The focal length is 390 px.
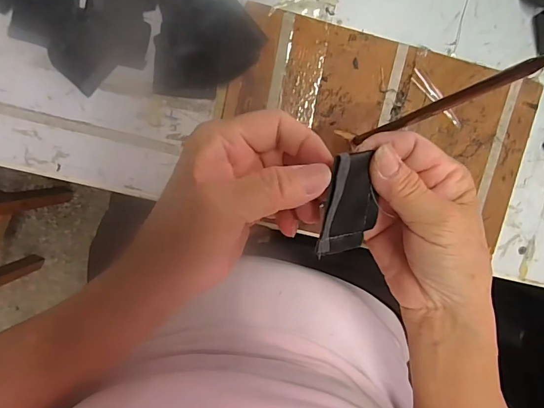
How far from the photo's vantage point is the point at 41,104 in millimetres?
346

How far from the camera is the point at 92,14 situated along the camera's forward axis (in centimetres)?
33.4

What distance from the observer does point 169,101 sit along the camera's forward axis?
348 mm

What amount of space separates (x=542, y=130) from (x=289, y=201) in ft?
1.06

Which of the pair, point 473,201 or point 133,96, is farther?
point 133,96

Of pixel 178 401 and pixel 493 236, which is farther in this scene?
pixel 493 236

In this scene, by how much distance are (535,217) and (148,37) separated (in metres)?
0.39

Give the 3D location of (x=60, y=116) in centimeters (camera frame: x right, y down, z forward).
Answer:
(-18.0, -7.5, 34.7)

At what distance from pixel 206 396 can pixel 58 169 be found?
240mm

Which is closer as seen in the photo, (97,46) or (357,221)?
(357,221)

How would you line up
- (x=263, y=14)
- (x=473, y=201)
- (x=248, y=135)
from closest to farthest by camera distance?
(x=248, y=135)
(x=473, y=201)
(x=263, y=14)

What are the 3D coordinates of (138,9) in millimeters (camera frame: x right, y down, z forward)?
(-109, -160, 333)

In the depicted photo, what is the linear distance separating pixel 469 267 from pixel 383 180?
6.5cm

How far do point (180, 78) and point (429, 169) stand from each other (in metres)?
0.23

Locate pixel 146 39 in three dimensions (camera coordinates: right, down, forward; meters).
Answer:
(-0.105, -0.138, 0.339)

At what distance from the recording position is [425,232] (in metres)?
0.20

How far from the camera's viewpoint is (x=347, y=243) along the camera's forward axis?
21.5 centimetres

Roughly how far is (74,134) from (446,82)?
32.8 centimetres

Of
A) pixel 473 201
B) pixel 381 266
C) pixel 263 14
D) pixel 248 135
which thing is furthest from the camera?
pixel 263 14

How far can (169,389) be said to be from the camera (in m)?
0.23

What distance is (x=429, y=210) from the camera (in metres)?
0.20

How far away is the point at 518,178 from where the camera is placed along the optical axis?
1.184 feet

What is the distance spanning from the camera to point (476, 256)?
20.3 centimetres
